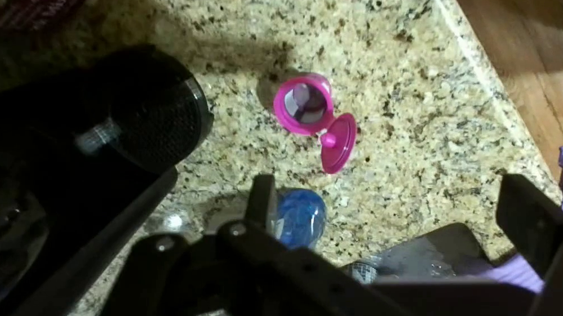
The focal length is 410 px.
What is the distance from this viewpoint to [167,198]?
50.2 centimetres

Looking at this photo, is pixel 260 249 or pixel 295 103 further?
pixel 295 103

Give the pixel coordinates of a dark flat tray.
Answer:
[451,247]

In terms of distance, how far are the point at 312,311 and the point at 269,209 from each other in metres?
0.053

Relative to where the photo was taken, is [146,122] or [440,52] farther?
[146,122]

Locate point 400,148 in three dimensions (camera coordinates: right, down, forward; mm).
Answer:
(115, -10, 392)

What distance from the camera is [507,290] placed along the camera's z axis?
9.1cm

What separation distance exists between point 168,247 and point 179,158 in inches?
12.87

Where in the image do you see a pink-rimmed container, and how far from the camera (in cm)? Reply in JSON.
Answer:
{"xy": [310, 130], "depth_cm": 36.5}

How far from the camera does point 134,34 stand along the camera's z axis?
412mm

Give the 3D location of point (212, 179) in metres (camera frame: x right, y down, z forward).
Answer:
(-0.077, 0.024, 0.471)

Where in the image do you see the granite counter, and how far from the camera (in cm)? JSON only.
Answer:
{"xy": [417, 132], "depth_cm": 38.0}

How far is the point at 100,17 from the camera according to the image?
1.358 feet

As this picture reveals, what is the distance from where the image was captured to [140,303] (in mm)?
90

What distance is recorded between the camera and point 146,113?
41.0cm

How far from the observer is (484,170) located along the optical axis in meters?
0.379

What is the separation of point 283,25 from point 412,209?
0.224m

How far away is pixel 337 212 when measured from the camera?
0.447 meters

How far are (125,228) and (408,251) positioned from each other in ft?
1.409

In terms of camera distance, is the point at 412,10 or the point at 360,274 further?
the point at 360,274
